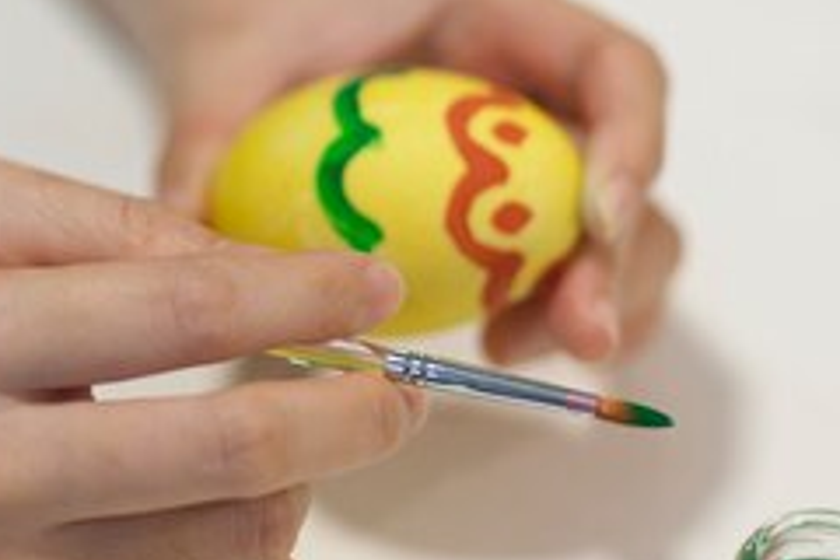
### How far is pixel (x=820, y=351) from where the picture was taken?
About 31.5 inches

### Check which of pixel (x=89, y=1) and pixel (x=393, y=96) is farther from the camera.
Pixel (x=89, y=1)

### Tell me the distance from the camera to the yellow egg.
About 29.1 inches

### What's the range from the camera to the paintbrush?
About 27.5 inches

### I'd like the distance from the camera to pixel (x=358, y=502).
About 30.4 inches

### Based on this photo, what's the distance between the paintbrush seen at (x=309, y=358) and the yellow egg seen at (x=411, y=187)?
About 2.0 inches

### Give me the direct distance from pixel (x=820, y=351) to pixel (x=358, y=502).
About 3.5 inches

